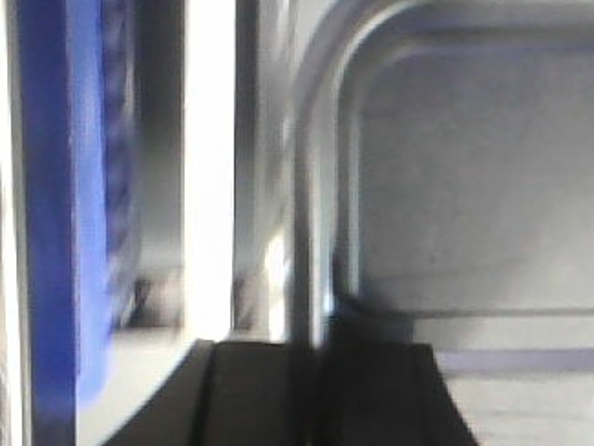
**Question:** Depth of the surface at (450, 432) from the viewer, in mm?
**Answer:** 94 mm or so.

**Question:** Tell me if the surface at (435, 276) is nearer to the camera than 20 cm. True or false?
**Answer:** True

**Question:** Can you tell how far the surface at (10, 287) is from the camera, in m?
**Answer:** 0.174 m, roughly.

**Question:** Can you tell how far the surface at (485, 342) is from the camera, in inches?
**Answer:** About 4.8 in from the camera.

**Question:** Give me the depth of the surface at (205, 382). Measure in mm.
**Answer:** Approximately 103 mm.

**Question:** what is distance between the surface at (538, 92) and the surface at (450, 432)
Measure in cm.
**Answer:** They're about 4.4 cm apart.

